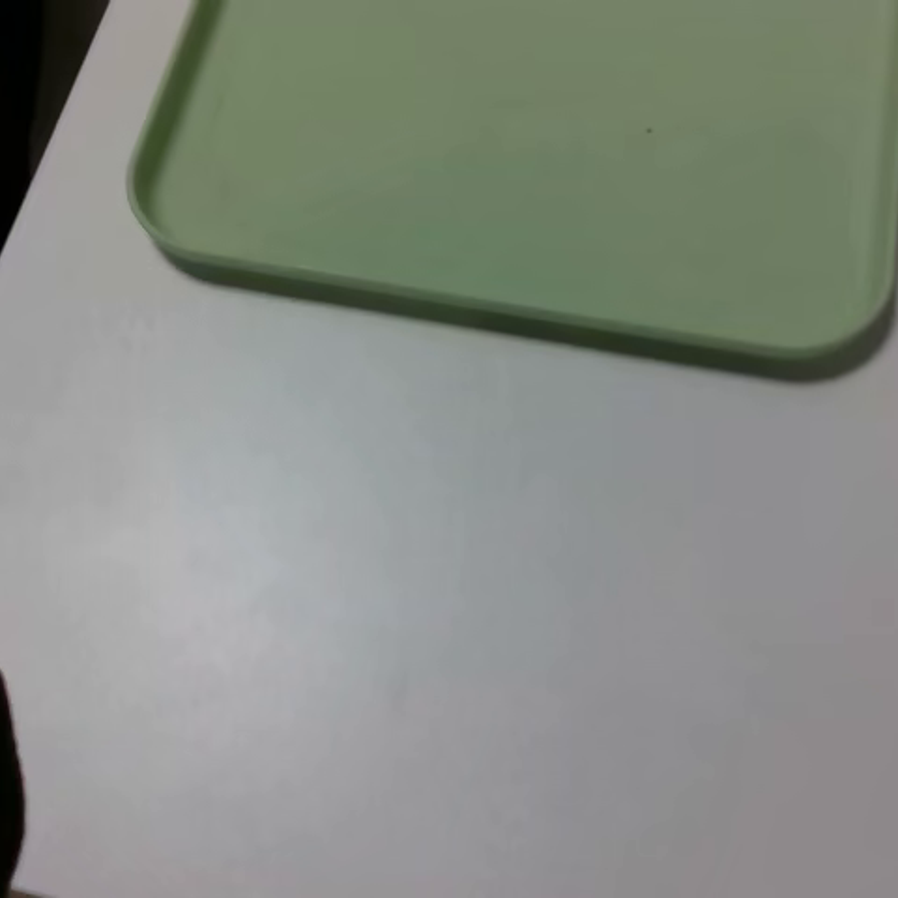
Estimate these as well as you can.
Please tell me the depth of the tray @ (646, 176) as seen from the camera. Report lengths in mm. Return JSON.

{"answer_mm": 398}

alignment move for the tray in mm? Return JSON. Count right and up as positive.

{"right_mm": 75, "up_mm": 10}

